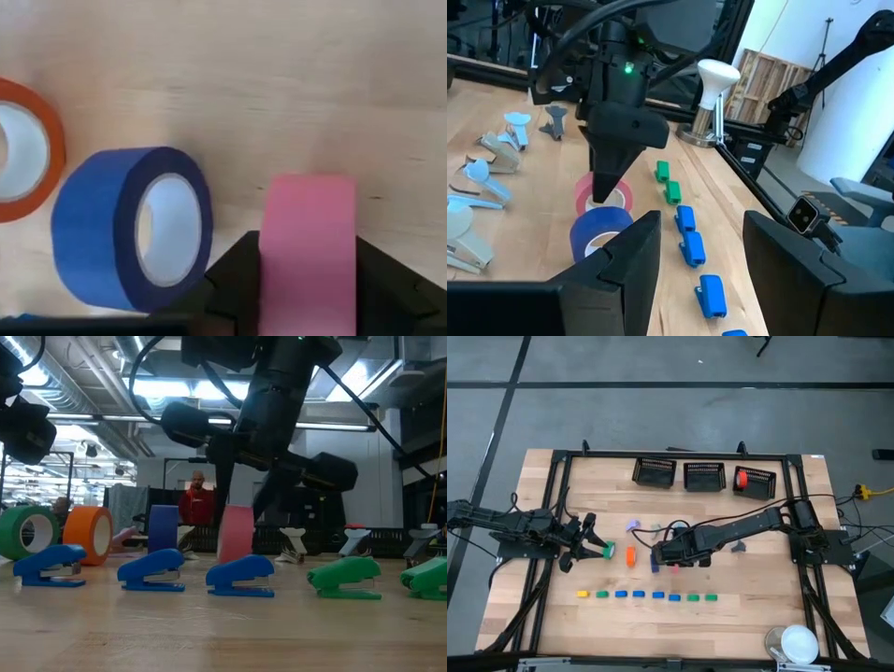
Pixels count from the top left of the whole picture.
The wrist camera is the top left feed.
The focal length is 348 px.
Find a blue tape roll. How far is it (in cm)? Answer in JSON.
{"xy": [134, 227], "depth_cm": 10.7}
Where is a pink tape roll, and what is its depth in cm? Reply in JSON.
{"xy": [307, 274], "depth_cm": 8.2}
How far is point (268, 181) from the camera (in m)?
0.144
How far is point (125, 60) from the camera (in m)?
0.149
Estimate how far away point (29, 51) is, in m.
0.163
